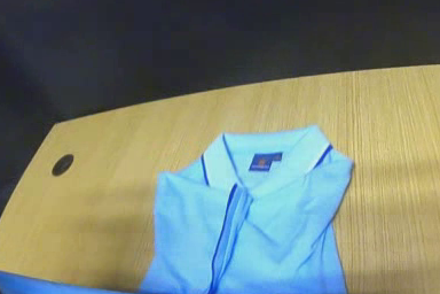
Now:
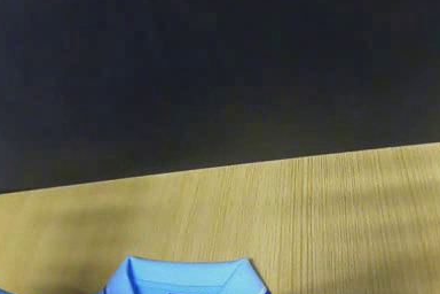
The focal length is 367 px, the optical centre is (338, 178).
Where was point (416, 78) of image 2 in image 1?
[432, 15]
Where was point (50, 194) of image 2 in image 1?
[141, 106]
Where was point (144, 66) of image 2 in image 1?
out of view
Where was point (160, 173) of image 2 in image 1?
[245, 84]
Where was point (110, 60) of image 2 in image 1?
out of view
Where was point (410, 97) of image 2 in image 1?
[429, 28]
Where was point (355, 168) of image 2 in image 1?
[391, 80]
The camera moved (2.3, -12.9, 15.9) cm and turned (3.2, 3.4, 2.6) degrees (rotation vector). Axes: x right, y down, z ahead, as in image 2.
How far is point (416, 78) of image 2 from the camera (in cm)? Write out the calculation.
In image 1: (432, 15)
Lens distortion: too large to triangulate
Depth ≈ 28.8 cm
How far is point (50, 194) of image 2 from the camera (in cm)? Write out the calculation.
In image 1: (141, 106)
Lens distortion: too large to triangulate
Depth ≈ 42.5 cm
